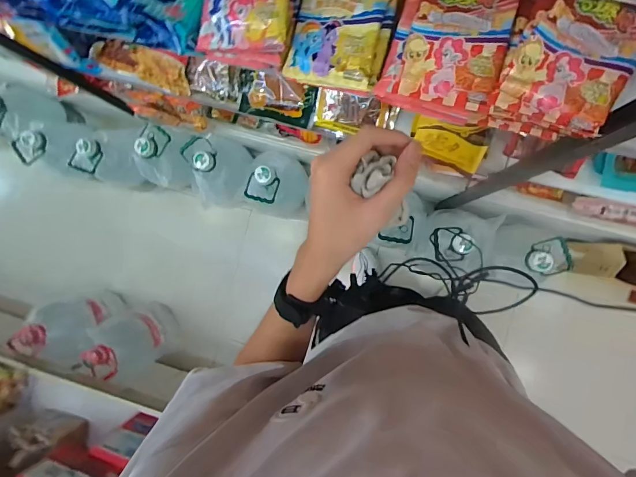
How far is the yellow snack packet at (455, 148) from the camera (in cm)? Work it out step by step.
Endpoints: (410, 134), (488, 150)
Real size ≈ 17.2 cm
Apparent size = √((488 - 410)² + (150 - 134)²) = 80 px
Focal length ≈ 370 px
Depth = focal length × real size / apparent size = 370 × 17.2 / 80 = 79.5 cm
